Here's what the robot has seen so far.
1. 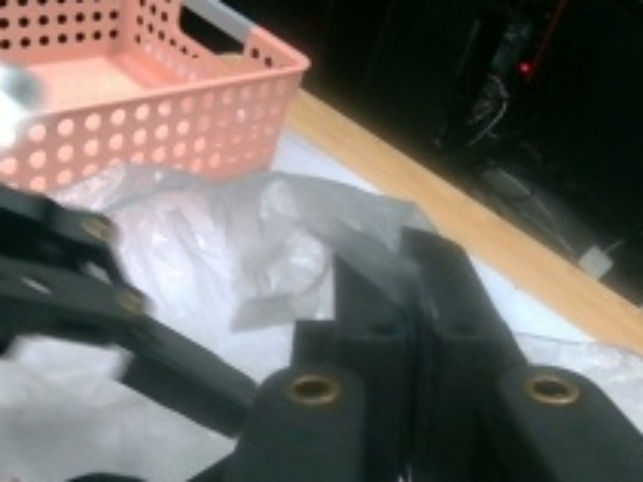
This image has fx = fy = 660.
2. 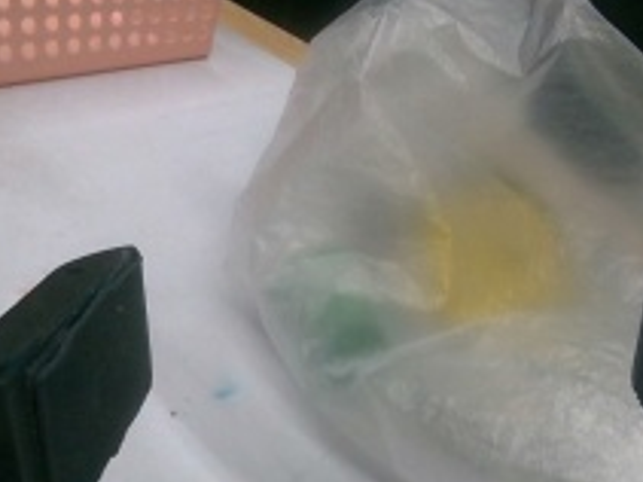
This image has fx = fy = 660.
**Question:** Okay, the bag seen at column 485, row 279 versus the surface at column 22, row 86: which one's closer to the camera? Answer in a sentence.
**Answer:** In the depth comparison of the bag seen at column 485, row 279 and the surface at column 22, row 86, the closer one is the bag seen at column 485, row 279.

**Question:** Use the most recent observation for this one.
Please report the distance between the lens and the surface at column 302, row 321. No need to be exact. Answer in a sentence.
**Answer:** From the lens, the surface at column 302, row 321 is about 23 cm away.

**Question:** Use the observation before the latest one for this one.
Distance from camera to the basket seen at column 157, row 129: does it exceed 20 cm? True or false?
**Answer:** true

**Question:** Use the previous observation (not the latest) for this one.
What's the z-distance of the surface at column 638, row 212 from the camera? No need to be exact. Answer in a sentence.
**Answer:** From where the picture was taken, the surface at column 638, row 212 is about 170 cm away.

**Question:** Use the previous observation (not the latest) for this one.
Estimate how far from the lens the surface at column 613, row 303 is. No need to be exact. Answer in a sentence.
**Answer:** Seen from the camera, the surface at column 613, row 303 lies at a depth of 48 cm.

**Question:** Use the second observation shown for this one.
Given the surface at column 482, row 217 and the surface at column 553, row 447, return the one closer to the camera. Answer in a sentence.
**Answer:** Between the surface at column 482, row 217 and the surface at column 553, row 447, the lens is nearest to the surface at column 553, row 447.

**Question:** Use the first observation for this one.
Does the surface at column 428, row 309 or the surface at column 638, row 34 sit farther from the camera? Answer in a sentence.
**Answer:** Comparing the surface at column 428, row 309 with the surface at column 638, row 34, the object at greater depth is the surface at column 638, row 34.

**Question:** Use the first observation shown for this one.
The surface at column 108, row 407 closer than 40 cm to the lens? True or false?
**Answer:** true

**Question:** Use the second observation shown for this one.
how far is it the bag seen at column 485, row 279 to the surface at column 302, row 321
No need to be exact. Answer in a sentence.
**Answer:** Measured point to point, the bag seen at column 485, row 279 and the surface at column 302, row 321 are 6 cm apart.

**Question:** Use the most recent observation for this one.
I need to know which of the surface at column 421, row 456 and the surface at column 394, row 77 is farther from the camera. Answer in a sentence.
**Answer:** When the surface at column 421, row 456 and the surface at column 394, row 77 are compared by camera distance, the farther is the surface at column 394, row 77.

